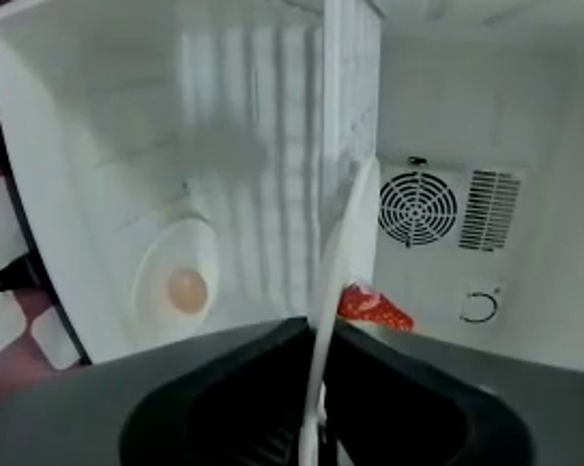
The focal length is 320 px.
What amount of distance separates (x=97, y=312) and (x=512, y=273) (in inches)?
16.23

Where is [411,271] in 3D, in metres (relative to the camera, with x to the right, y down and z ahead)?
(0.132, 0.046, 0.352)

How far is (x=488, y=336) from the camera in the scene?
35.7 centimetres

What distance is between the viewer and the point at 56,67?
18.4 cm

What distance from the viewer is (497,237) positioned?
0.30m

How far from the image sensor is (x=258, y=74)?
11.75 inches

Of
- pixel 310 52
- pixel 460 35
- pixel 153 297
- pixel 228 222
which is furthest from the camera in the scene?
pixel 228 222

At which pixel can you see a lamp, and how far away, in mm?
(190, 293), 357 mm

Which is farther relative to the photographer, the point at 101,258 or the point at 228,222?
the point at 228,222

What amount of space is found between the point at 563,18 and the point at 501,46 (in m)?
0.11

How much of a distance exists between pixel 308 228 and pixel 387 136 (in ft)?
0.47

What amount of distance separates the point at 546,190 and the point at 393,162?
0.500 ft

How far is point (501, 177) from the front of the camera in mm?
266

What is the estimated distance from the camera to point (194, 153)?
0.36 metres

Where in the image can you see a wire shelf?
[353, 97]

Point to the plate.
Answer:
(351, 245)

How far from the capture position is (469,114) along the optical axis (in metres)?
0.25

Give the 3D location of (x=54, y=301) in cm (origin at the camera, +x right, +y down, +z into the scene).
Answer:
(-20.8, 6.8, 26.0)

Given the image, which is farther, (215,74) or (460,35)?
(215,74)

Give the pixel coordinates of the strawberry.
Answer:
[376, 310]

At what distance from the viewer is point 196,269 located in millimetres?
373
